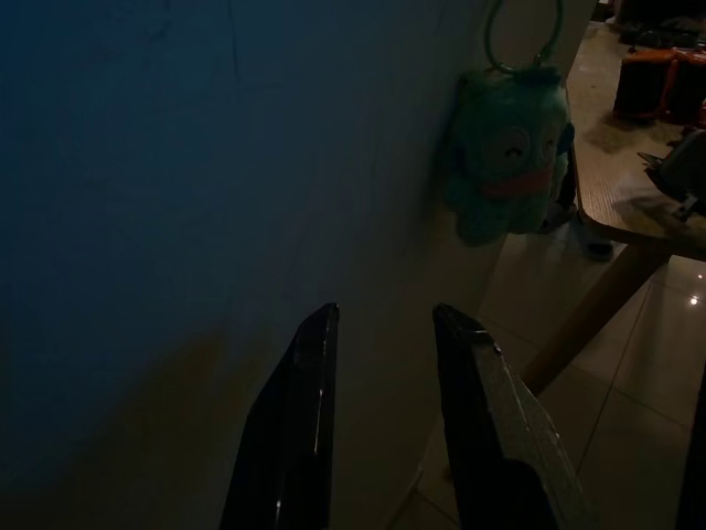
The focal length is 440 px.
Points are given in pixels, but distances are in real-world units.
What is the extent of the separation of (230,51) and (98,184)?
0.143 ft

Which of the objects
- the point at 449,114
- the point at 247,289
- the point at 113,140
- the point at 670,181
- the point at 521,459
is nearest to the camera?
the point at 521,459

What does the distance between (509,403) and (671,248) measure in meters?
0.46

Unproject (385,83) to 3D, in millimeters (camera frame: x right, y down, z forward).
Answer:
(13, -73, 177)

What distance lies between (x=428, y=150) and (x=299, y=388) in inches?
7.64

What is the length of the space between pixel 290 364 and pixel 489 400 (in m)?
0.04

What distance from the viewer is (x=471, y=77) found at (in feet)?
0.79

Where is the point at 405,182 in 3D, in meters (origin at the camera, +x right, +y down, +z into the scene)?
(0.028, -0.044, 0.235)

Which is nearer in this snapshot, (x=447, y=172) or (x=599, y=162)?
(x=447, y=172)

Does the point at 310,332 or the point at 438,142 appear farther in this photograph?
the point at 438,142

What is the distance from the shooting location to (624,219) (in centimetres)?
45.1

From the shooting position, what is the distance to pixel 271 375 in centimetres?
8.3

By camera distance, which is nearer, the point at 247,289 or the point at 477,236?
the point at 247,289

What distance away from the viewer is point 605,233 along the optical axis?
1.467 ft

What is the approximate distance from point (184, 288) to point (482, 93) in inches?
7.42

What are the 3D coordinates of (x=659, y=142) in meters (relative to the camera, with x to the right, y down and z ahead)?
(0.412, -0.166, 0.588)

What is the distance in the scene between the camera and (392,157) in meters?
0.21

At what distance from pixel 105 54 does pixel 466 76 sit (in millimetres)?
205

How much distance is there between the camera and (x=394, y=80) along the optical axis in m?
0.18

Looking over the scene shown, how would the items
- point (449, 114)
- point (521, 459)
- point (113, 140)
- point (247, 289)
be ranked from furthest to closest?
point (449, 114), point (247, 289), point (113, 140), point (521, 459)

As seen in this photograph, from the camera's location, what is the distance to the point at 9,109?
0.241 feet

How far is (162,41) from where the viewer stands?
0.293 feet

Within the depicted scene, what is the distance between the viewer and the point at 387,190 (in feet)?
0.72
